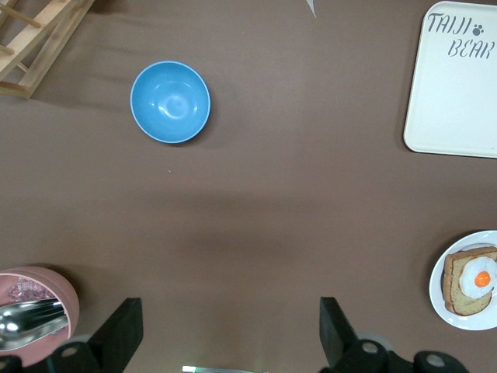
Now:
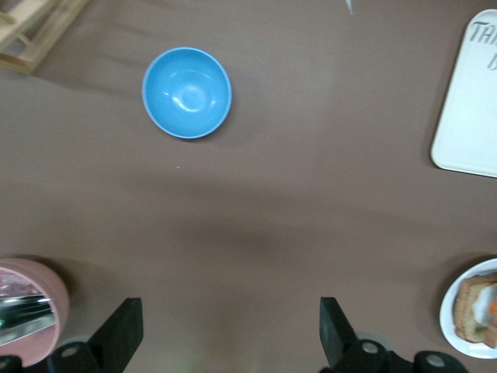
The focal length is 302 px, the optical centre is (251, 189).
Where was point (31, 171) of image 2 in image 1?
[36, 185]
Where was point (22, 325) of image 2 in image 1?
[39, 328]
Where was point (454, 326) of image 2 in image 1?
[444, 301]
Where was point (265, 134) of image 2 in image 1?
[247, 134]
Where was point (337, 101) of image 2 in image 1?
[310, 97]
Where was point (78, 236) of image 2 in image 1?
[83, 242]
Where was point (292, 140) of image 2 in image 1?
[272, 137]
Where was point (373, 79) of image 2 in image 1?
[342, 74]
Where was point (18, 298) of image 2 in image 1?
[33, 303]
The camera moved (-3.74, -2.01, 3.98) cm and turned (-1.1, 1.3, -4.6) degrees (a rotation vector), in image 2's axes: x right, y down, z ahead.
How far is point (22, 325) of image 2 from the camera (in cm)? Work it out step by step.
Same point in image 1: (39, 328)
Lens distortion: small
Corrected for the turn = (39, 328) rotated by (1.1, -1.3, 4.6) degrees = (20, 305)
Parallax in y = 305 − 325 = -20 px
Pixels from centre = 305 − 189 = 116 px
Depth = (focal length × move down − pixels from centre × move ahead) / parallax = (302 × (-2.01) − 116 × 3.98) / (-20) = (-607.02 − 461.68) / (-20) = -1068.7 / (-20) = 53.4 cm
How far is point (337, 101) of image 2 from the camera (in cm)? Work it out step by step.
Same point in image 1: (310, 97)
Lens distortion: small
Corrected for the turn = (310, 97) rotated by (1.1, -1.3, 4.6) degrees = (311, 96)
Parallax in x = 311 − 337 = -26 px
Pixels from centre = 311 − 251 = 60 px
Depth = (focal length × move right − pixels from centre × move ahead) / parallax = (302 × (-3.74) − 60 × 3.98) / (-26) = (-1129.48 − 238.8) / (-26) = -1368.28 / (-26) = 52.6 cm
